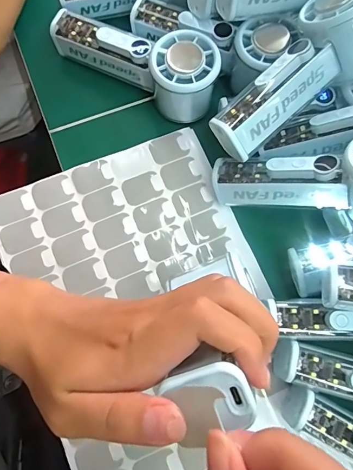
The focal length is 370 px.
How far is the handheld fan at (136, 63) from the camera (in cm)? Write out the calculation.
Opposite edges: (49, 28), (217, 79)
Physical size ≈ 15.6 cm
Apparent size = sqrt((217 - 49)^2 + (79 - 28)^2) = 176 px
Distance from the camera = focal length * physical size / apparent size = 370 * 15.6 / 176 = 32.8 cm
